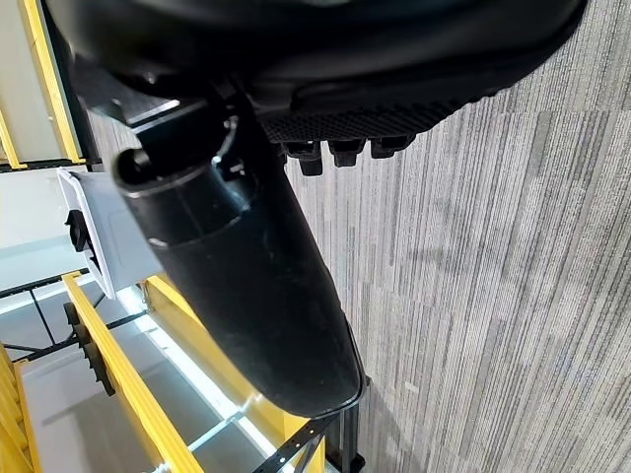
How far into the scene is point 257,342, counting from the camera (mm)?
Depth: 87 millimeters.
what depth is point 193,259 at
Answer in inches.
2.7 inches or so.
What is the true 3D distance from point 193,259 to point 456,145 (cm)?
My estimate is 69.7 centimeters.
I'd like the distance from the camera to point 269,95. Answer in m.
Its depth is about 0.059 meters.
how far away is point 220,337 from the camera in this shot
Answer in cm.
It's 8.6 centimeters away.
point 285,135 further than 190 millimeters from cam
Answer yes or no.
No
